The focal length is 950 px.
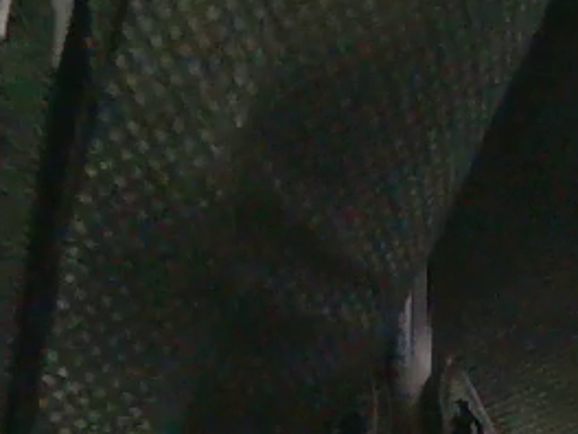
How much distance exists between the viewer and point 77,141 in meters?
0.100

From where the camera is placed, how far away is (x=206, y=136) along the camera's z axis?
4.15 inches

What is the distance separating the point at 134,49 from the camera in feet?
0.322

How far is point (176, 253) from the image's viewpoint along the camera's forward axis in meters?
0.110

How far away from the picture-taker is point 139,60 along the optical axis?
9.9cm

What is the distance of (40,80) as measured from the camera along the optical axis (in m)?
0.098

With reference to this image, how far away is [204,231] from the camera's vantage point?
4.36 inches
